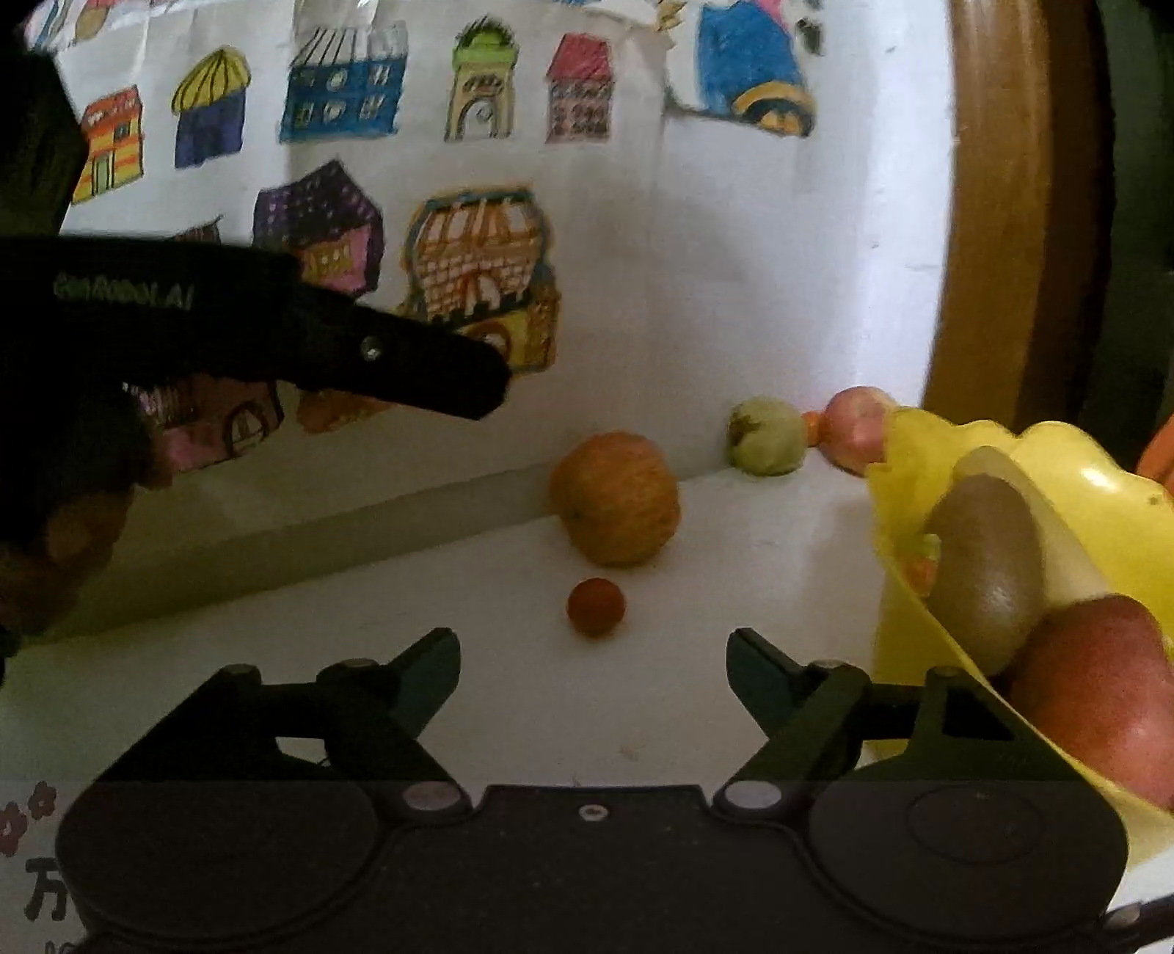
Q: Which object would measure longer with a ruler, the cherry tomato @ x=596, y=606 or the green fruit @ x=767, y=437?
A: the green fruit
Q: The cherry tomato @ x=596, y=606 is the goal; which way does the green fruit @ x=767, y=437 move relative to the camera: farther or closer?
A: closer
Q: Determine whether the green fruit @ x=767, y=437 is down or up from the cherry tomato @ x=596, y=606 in the image.
A: up
Q: Would the green fruit @ x=767, y=437 need to be nudged right or left to be horizontally centred in the image?
A: left
Q: In terms of width, is the orange apple @ x=617, y=500 larger than 10 centimetres?
A: no
